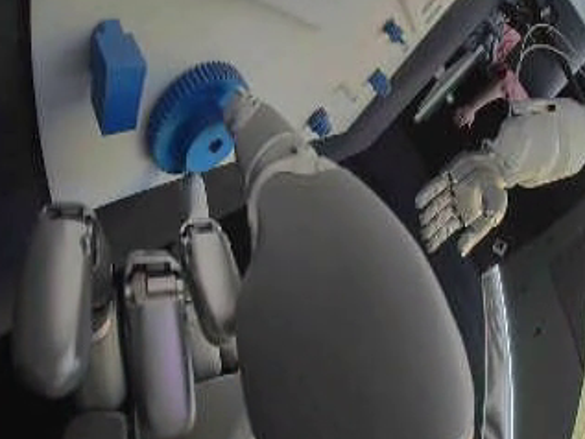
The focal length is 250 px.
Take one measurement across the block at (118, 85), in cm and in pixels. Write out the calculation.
True span: about 3.1 cm
Opposite edges: (118, 21), (118, 133)
Span in the image = 133 - 21 = 112 px
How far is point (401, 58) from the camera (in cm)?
28.0
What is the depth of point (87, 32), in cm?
6.2
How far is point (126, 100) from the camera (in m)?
0.067
